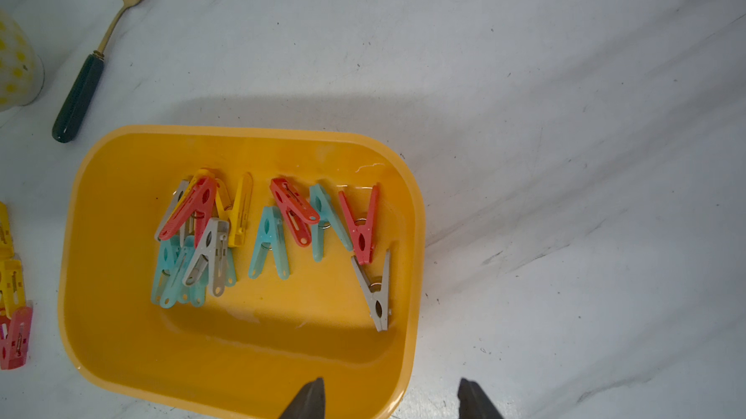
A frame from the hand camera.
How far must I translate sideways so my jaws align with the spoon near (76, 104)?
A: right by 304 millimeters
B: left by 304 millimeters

B

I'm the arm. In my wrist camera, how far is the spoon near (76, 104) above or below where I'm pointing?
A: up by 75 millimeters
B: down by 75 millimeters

A

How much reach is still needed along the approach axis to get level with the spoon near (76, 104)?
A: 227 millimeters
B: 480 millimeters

A

